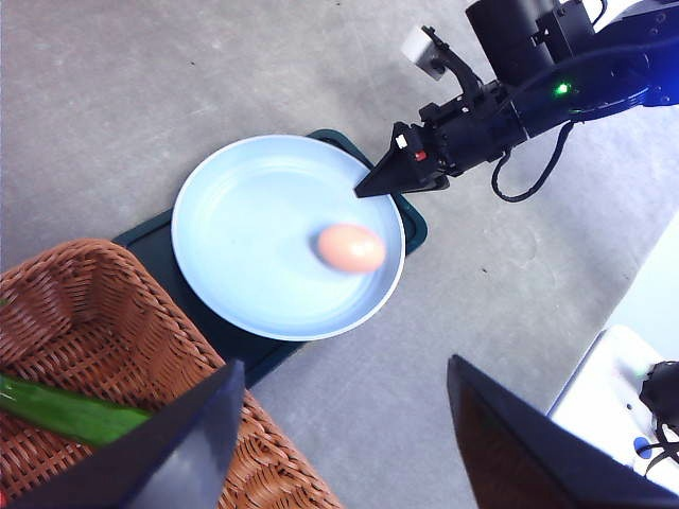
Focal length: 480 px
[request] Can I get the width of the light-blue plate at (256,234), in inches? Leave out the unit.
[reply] 8.1
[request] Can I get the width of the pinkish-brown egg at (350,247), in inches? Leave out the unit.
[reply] 2.5
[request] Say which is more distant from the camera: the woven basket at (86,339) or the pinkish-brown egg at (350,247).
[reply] pinkish-brown egg
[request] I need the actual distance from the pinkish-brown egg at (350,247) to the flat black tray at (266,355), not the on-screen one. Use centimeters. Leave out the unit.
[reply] 11.9
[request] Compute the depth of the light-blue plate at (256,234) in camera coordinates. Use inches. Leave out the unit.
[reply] 17.3
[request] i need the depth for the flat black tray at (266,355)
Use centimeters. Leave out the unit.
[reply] 39.1
